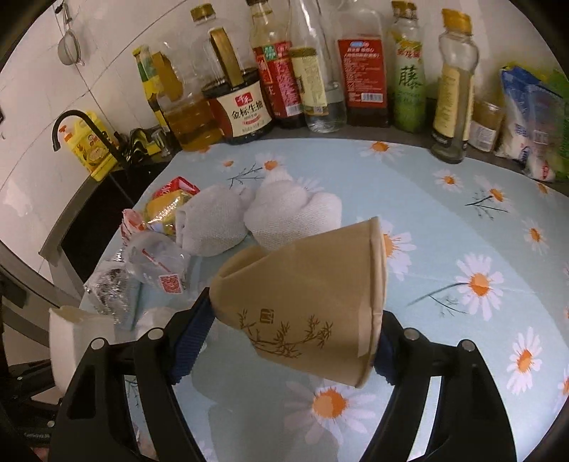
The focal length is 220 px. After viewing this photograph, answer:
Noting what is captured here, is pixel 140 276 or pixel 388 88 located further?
pixel 388 88

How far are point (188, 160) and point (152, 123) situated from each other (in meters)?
0.316

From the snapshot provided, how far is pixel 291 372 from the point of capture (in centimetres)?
13.7

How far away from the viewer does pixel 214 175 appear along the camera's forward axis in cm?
30.7

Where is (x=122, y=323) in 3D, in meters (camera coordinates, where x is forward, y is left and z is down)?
(0.183, 0.180, 0.098)

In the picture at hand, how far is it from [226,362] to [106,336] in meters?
0.184

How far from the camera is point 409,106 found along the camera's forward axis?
9.00 inches

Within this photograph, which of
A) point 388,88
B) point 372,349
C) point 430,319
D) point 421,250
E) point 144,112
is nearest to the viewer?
point 372,349

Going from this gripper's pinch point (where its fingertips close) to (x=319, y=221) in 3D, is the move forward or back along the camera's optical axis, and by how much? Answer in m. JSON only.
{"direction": "forward", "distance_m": 0.034}

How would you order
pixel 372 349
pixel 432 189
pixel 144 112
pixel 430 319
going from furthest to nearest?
pixel 144 112
pixel 432 189
pixel 430 319
pixel 372 349

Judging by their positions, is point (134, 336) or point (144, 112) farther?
point (144, 112)

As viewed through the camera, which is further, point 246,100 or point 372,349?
point 246,100

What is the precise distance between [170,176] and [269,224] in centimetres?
28.0

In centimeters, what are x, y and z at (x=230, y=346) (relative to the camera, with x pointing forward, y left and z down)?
(15.9, 4.2, 9.0)

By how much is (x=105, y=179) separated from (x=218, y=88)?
1.853ft

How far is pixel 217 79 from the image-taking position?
27.7 cm

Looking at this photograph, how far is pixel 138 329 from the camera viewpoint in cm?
12.6

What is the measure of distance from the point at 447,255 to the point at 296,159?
212 mm

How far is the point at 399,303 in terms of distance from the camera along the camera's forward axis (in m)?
0.145

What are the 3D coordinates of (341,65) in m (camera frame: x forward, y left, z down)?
(0.219, -0.080, -0.229)

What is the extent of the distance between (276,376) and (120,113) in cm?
81.0

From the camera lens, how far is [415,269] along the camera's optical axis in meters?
0.155

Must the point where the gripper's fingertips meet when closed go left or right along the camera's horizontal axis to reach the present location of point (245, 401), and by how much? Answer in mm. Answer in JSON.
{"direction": "left", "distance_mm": 28}

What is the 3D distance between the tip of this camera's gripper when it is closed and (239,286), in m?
0.046

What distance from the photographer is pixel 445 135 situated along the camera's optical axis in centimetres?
18.6

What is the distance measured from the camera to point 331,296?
76 millimetres

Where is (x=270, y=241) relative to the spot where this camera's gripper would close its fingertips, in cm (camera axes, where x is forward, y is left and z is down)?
(4.4, 1.0, -3.2)
